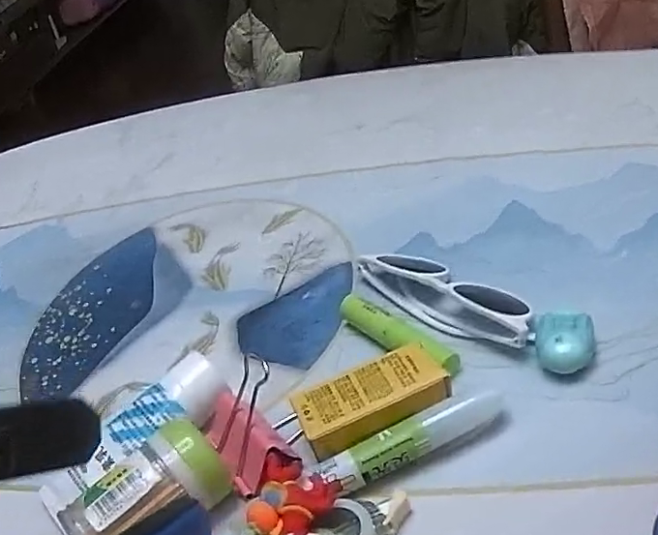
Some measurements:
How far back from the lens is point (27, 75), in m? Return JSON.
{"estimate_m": 3.197}
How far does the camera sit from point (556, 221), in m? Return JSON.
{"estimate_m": 0.454}
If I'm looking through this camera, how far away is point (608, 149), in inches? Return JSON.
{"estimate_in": 19.9}
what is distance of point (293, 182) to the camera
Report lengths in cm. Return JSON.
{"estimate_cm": 56.9}
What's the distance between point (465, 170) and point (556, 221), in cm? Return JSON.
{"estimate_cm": 9.5}
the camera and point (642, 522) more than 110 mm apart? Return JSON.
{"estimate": true}
